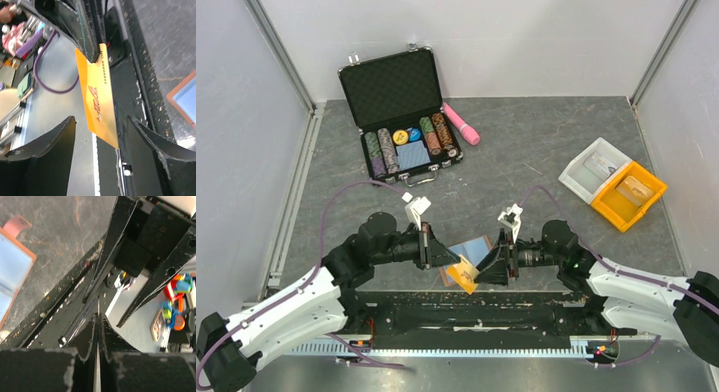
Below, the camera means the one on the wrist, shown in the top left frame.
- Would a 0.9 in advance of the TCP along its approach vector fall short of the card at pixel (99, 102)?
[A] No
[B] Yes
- [A] No
